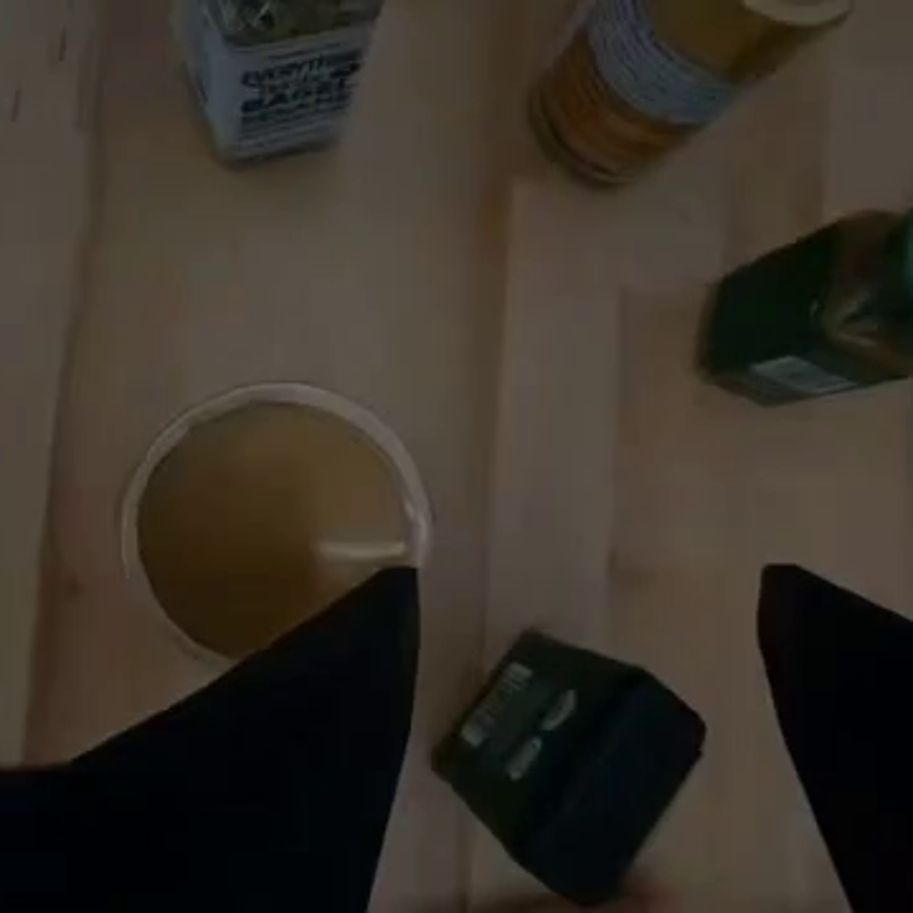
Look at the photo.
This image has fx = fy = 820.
Q1. In the camera image, with column numbers increasing rightward, does the tan-lidded jar have a smaller or larger column number than the gripper?
[1] smaller
[2] larger
A1. [1]

Q2. When adding a border on one side to centre the tan-lidded jar, which side is left without a border, left or right?
[1] left
[2] right
A2. [2]

